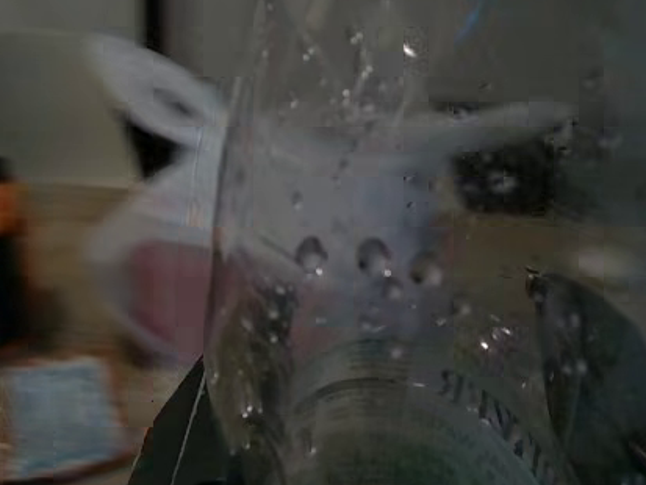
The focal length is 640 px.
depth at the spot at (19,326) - 15 inches
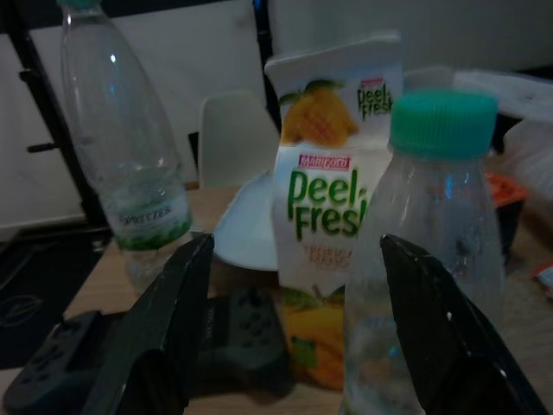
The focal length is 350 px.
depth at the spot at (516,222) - 12 inches
